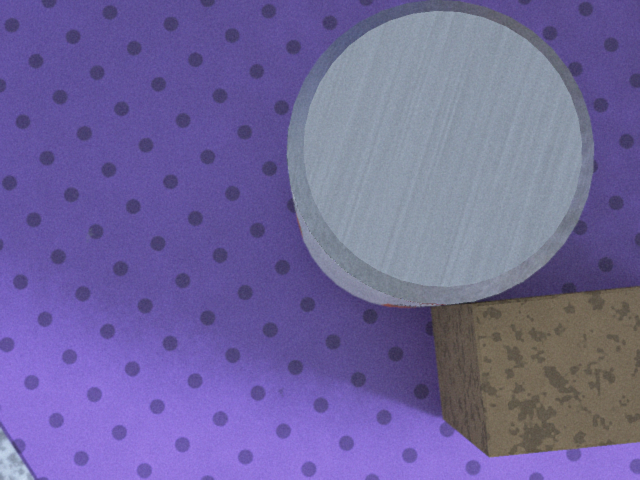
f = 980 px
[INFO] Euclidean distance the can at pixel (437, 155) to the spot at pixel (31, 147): 6.7 inches.
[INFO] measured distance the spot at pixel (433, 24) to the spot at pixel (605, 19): 5.4 inches.
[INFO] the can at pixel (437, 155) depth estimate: 9.2 inches.
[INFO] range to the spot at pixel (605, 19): 13.7 inches.
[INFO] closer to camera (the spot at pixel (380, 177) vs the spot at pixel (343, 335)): The spot at pixel (380, 177).
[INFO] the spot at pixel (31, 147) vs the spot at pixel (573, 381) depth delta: 3.8 inches.
